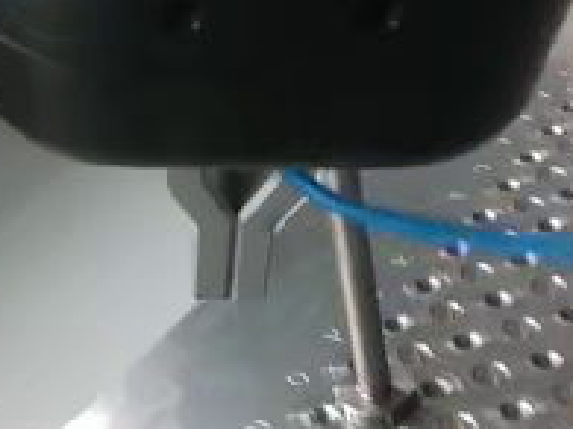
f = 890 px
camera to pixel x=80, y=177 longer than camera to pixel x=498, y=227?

Yep.

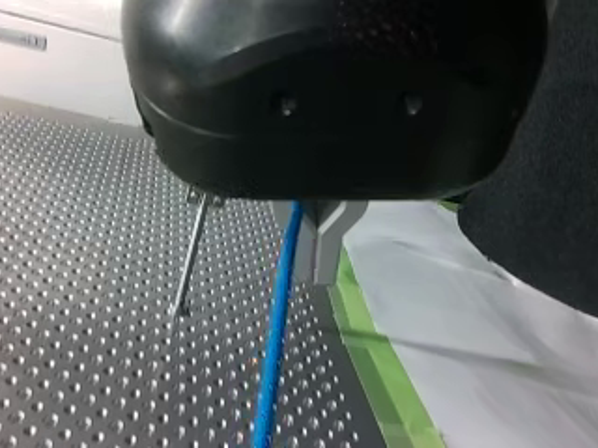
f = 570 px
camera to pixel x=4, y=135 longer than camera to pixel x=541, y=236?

Nope.

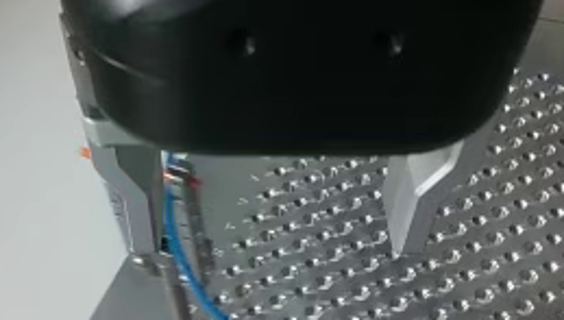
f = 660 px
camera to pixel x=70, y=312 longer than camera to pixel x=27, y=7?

Nope.

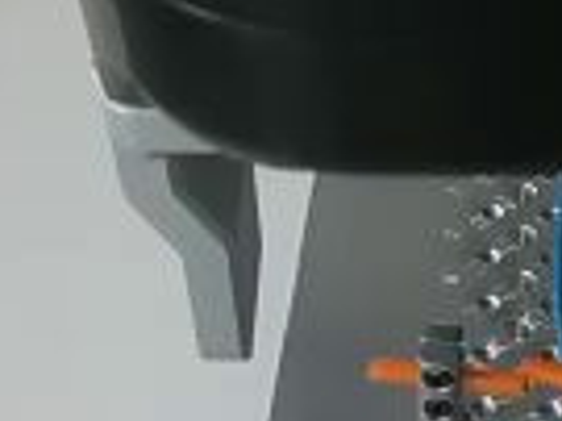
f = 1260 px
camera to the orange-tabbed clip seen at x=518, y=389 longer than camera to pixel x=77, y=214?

Nope.

